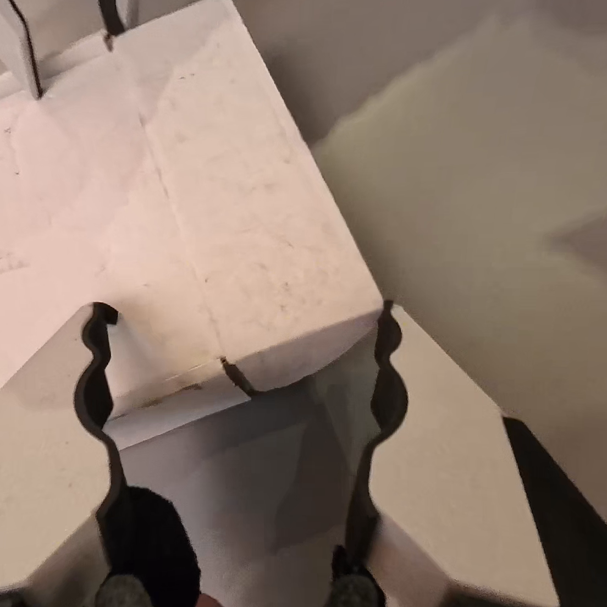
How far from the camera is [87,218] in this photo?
15.5 cm

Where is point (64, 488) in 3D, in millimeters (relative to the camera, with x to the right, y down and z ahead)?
(-40, 31, 65)

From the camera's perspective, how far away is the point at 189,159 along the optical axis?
0.529 feet

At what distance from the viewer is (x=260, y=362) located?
13.8cm

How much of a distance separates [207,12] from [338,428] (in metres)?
0.176

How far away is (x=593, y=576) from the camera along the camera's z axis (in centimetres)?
6.3

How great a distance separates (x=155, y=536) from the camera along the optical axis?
15.7 cm

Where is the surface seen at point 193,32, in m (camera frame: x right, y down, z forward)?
(-0.047, -0.107, 0.186)

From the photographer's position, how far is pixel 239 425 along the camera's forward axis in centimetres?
17.6

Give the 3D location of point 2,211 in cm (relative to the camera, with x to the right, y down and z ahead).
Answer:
(-11.6, -3.5, 15.9)

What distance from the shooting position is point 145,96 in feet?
0.572

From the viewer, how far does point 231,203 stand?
15.3 centimetres

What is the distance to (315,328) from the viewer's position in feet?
0.442
